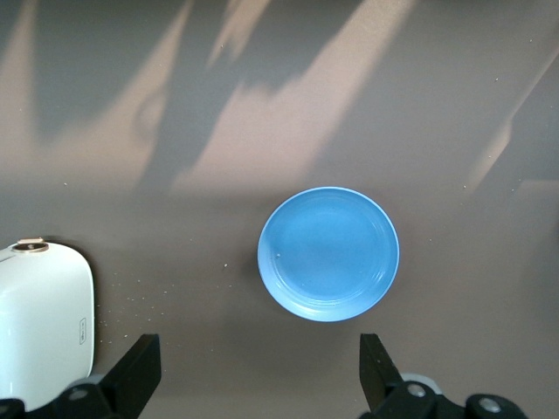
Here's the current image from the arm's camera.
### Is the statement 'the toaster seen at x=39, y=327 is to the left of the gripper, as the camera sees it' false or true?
true

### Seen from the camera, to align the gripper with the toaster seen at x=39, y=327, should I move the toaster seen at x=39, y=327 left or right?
right

